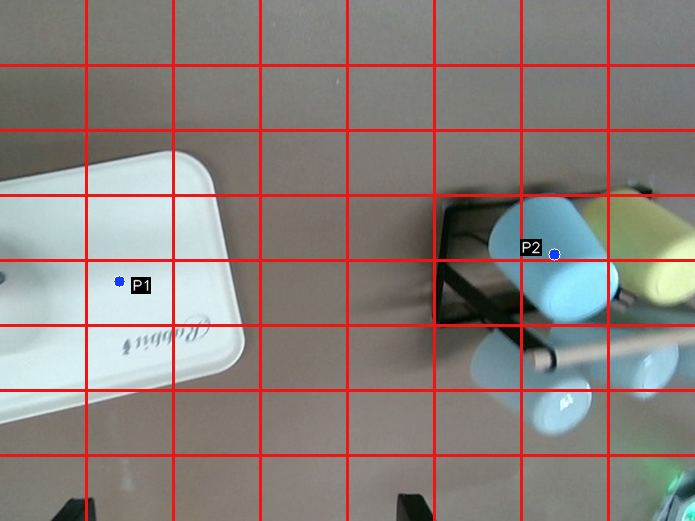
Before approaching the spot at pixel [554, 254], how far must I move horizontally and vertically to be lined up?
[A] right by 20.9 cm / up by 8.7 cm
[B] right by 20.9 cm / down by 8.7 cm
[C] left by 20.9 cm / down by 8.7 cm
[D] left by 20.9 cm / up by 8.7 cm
A

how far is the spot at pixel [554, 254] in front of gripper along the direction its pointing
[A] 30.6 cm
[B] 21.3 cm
B

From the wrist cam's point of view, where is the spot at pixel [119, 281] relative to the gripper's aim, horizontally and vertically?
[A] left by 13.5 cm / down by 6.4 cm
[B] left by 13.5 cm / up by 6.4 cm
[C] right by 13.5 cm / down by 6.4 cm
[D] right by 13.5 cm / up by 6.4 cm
B

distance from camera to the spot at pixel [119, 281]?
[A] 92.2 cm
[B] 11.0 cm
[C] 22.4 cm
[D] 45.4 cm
D

